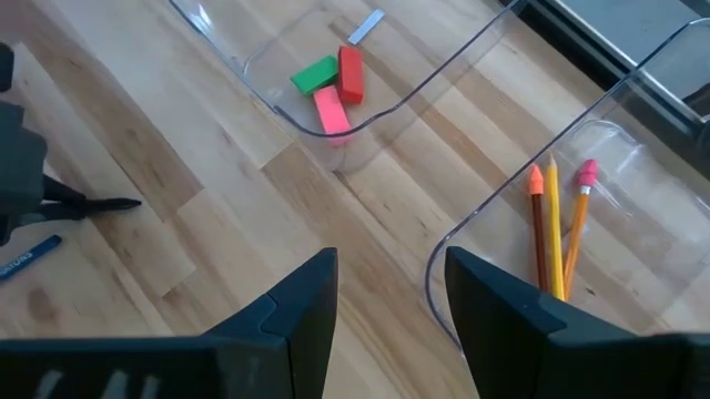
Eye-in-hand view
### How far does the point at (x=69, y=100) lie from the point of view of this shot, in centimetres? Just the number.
32.4

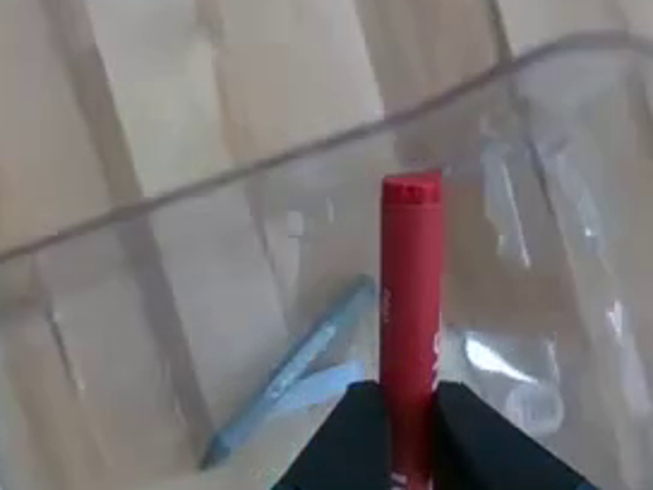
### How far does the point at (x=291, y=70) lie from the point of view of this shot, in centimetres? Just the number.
26.5

